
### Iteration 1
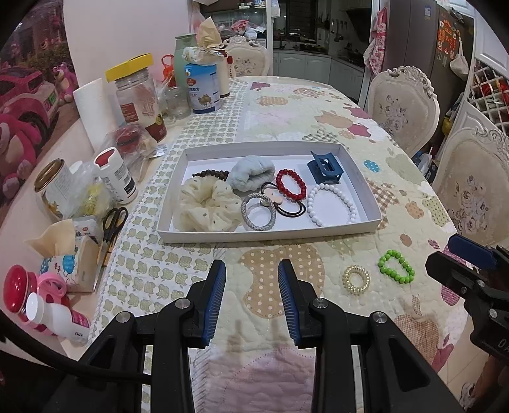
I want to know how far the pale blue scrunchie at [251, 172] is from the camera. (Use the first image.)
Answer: 31.4cm

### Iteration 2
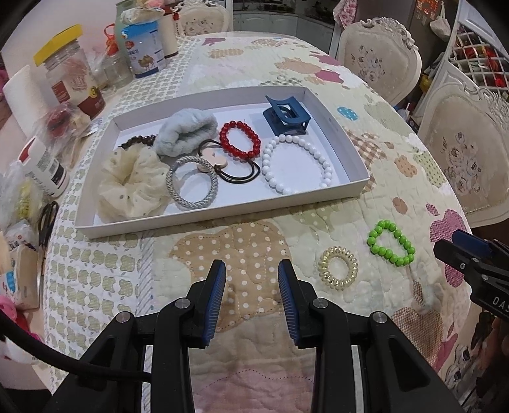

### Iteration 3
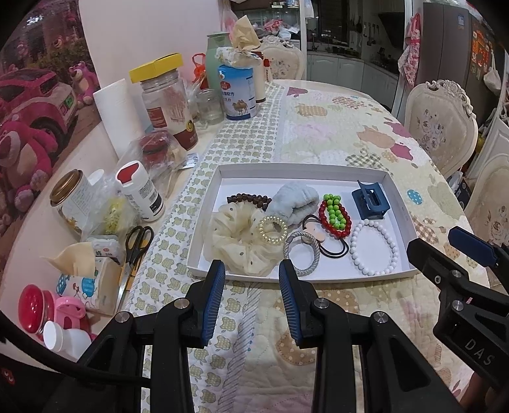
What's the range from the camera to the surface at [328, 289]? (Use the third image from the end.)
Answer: 23.1cm
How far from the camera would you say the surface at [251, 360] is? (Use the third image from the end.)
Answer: 17.8cm
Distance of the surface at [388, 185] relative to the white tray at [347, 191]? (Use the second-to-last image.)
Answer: 9.2cm
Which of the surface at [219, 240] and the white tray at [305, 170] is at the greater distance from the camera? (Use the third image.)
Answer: The white tray at [305, 170]
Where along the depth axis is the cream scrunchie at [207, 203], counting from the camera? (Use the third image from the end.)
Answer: 30.2cm
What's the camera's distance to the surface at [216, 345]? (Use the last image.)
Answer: 20.0cm
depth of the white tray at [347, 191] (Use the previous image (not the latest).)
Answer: 19.9cm
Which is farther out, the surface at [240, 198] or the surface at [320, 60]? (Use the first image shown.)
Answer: The surface at [320, 60]
